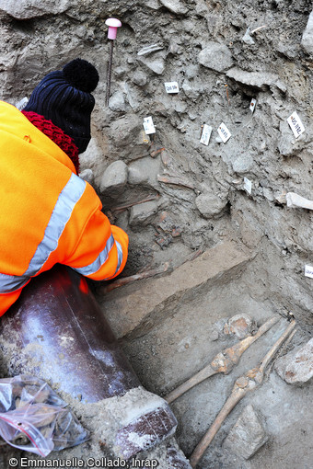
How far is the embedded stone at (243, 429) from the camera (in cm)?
216.0
